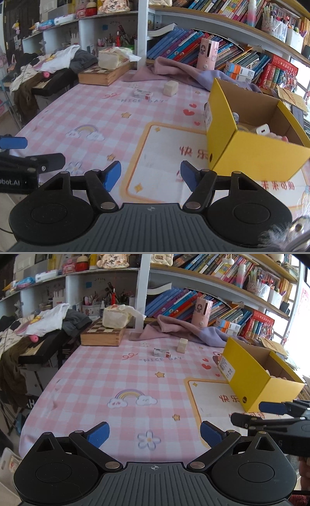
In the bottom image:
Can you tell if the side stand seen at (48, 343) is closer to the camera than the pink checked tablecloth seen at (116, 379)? No
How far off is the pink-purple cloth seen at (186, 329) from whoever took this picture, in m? Roughly 0.587m
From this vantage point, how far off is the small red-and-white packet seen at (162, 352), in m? Roughly 0.456m
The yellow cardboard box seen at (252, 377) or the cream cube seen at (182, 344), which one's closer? The yellow cardboard box
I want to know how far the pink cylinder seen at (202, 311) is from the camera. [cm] Roughly 59.2cm
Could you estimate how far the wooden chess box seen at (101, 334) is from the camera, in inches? Roughly 17.7in
